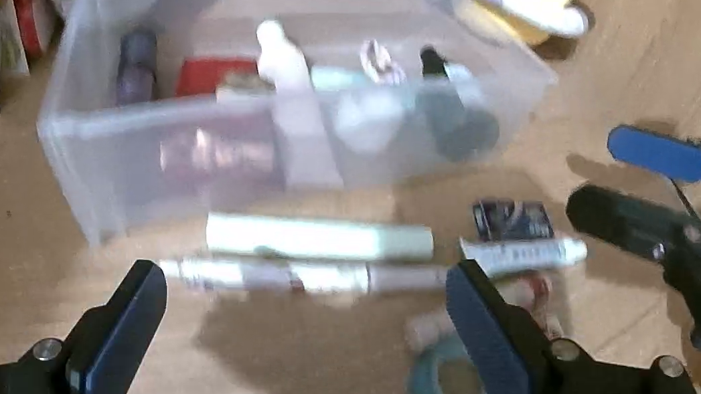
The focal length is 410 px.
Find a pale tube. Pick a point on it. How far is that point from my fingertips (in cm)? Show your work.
Where the fingertips would meet: pixel (306, 264), depth ~ 13.1 cm
Pale tube: pixel (317, 241), depth ~ 18.5 cm
Ahead = object depth - fingertip depth = 18.5 - 13.1 = 5.4 cm
Right of the fingertips ~ 0.5 cm
Down from the fingertips ~ 0.3 cm
Distance = sqrt(ahead**2 + right**2 + down**2) = sqrt(5.4**2 + 0.5**2 + 0.3**2) = 5.4 cm
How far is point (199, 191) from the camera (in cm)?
18.1
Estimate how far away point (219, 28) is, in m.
0.287
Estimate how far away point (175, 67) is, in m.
0.279
